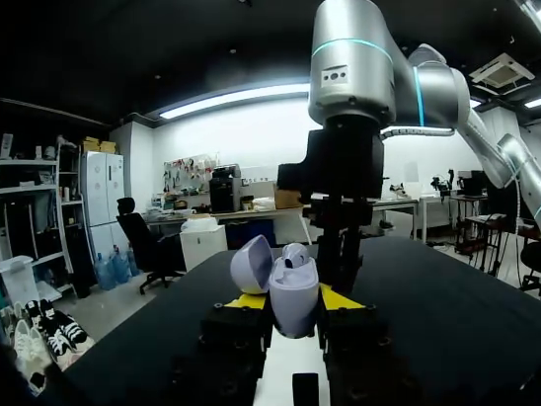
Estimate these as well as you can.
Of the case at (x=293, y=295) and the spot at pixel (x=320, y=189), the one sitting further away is the spot at pixel (x=320, y=189).
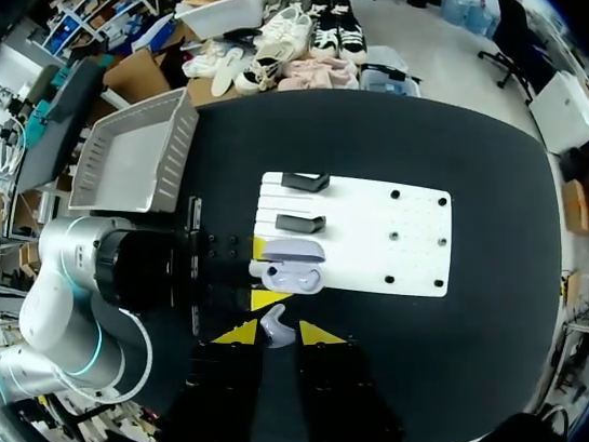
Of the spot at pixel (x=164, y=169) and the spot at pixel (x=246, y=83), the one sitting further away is the spot at pixel (x=246, y=83).
